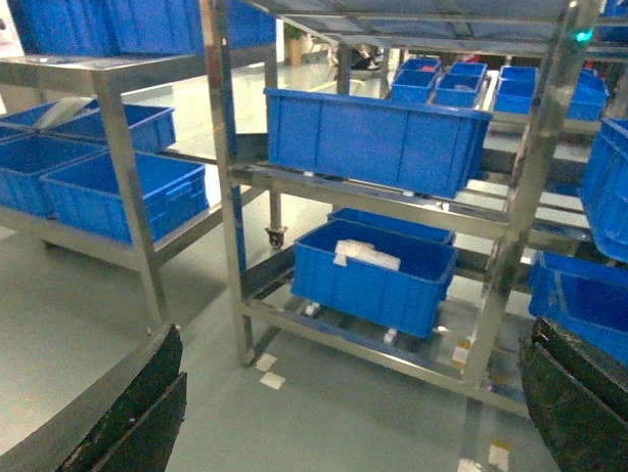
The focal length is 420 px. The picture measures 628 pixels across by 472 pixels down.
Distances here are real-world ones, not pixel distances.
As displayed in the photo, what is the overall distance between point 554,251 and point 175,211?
104.8cm

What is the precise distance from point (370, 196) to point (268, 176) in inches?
9.77

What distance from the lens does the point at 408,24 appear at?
1016mm

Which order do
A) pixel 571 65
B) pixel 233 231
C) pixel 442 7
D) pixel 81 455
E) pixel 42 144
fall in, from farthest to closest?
pixel 42 144 → pixel 233 231 → pixel 442 7 → pixel 571 65 → pixel 81 455

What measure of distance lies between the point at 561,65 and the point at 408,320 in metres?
0.680

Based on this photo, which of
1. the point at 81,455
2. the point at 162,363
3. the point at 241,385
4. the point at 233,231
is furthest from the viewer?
the point at 241,385

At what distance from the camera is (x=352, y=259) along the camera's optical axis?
1.102 meters

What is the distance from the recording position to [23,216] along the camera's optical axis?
1.419m

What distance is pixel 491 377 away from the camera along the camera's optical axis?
4.196 feet

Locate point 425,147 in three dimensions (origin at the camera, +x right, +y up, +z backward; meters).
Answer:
(0.223, 0.174, -0.823)

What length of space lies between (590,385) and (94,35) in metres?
1.519

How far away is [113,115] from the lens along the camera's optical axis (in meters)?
0.992

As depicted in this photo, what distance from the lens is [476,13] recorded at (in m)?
0.858

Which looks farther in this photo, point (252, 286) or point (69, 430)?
point (252, 286)

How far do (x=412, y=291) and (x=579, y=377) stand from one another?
3.275 feet

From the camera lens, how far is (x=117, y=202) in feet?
3.884

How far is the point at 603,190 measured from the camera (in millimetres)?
698

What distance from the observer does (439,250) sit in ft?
4.275

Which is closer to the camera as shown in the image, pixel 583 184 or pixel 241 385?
pixel 583 184

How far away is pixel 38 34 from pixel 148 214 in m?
0.718

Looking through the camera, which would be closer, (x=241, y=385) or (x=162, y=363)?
(x=162, y=363)

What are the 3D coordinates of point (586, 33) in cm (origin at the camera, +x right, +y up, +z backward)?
(38.9, 29.0, -59.1)

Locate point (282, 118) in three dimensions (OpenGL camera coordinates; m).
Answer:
(-0.070, 0.267, -0.949)
